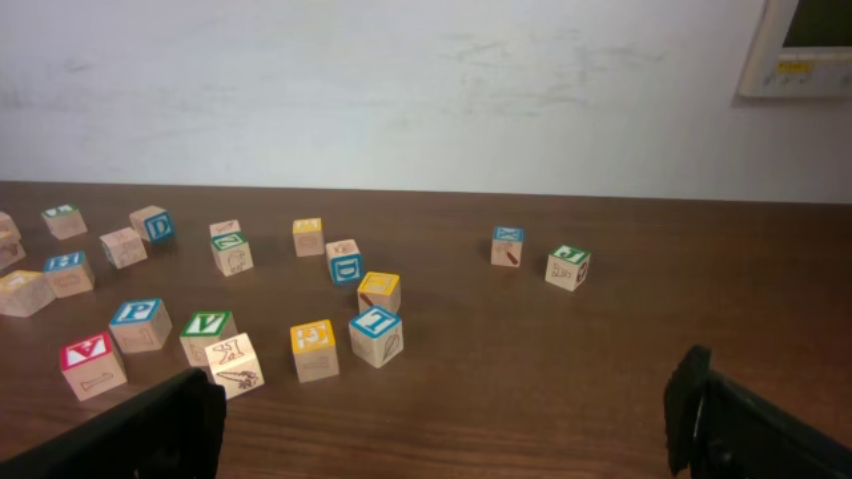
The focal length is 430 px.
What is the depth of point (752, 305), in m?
0.391
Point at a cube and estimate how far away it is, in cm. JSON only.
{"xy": [312, 337], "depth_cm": 31.8}
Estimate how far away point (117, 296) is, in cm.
42.0
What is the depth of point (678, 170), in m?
0.589
